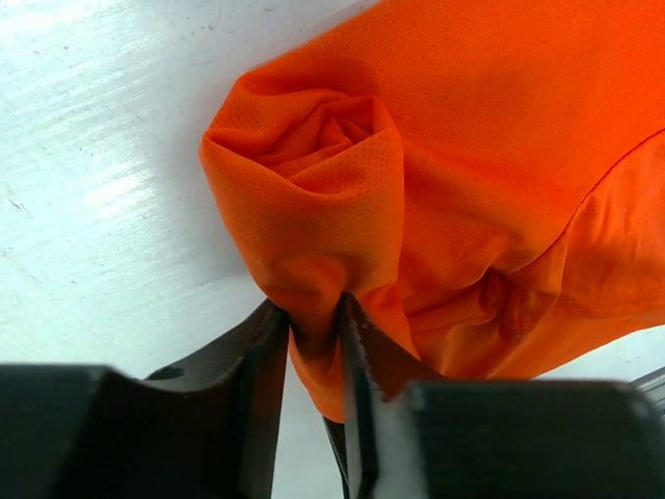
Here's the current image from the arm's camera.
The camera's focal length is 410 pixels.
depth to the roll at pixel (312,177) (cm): 12.3
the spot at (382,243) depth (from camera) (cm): 13.2
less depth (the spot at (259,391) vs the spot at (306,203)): spot at (259,391)
